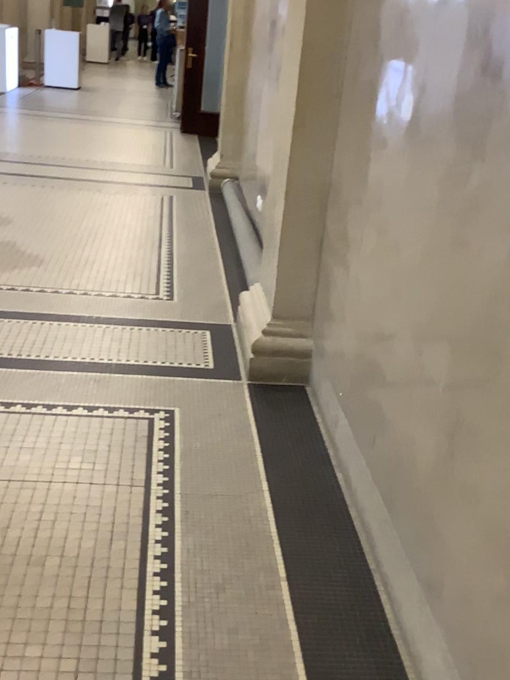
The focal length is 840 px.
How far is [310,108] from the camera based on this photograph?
3.39 m

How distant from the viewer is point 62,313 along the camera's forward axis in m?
4.24

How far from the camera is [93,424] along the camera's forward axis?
3191 mm

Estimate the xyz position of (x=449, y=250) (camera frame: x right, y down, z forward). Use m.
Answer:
(0.47, -0.22, 2.04)

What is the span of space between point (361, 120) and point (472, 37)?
1.00 metres

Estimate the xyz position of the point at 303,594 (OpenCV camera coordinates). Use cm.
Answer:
(13, 71, 237)

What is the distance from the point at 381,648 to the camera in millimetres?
2180

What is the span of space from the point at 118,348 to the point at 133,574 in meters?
1.67

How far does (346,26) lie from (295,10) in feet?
0.85

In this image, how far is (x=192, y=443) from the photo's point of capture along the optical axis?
10.2ft

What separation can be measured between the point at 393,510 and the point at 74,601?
91 cm

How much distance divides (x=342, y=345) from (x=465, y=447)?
128 centimetres

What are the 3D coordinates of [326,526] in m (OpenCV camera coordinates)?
(0.23, 0.59, 2.69)

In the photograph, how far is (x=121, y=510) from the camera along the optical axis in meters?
2.66

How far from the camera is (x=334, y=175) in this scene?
3.35 metres

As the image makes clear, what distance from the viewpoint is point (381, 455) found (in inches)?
99.9

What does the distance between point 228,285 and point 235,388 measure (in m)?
1.30

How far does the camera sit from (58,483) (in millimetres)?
2767
